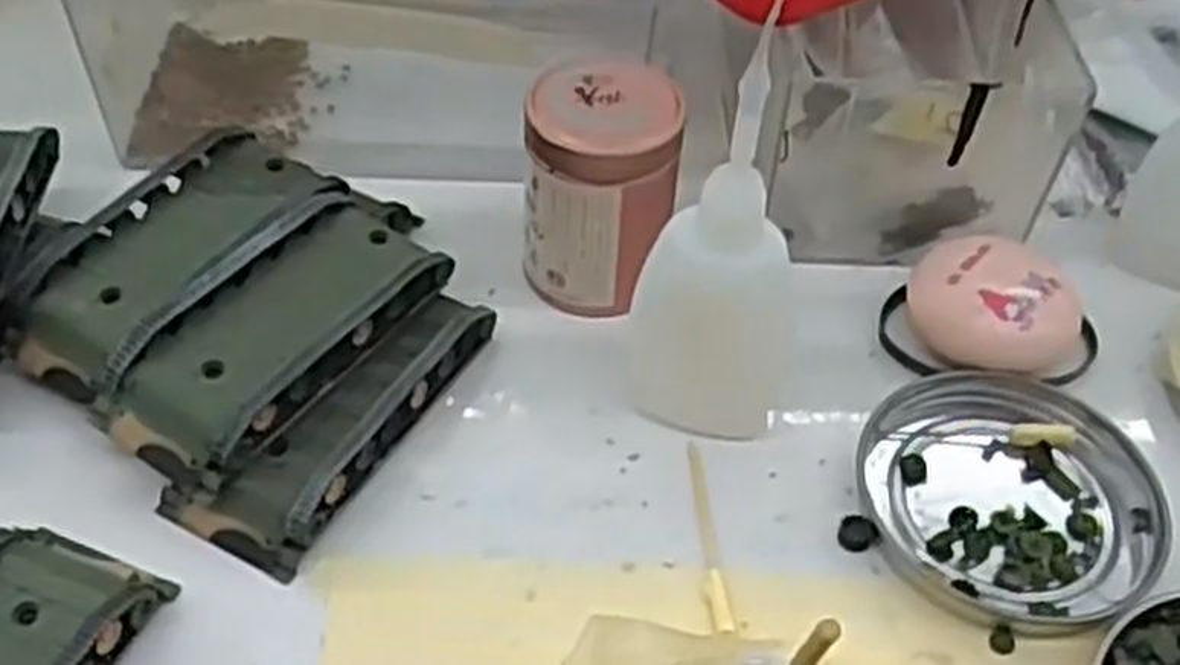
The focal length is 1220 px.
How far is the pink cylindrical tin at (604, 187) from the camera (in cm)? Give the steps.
Edge pixels: (604, 58), (604, 316)
Physical span ≈ 7.6 cm
Apparent span = 316 − 58 = 258 px
Distance = focal length × physical span ÷ apparent span = 1220 × 7.6 ÷ 258 = 35.9 cm
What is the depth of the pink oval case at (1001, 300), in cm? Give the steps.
Edge pixels: (879, 317), (1095, 332)
Physical span ≈ 6.4 cm
Apparent span = √((1095 − 879)² + (332 − 317)²) = 217 px
Distance = focal length × physical span ÷ apparent span = 1220 × 6.4 ÷ 217 = 36.0 cm
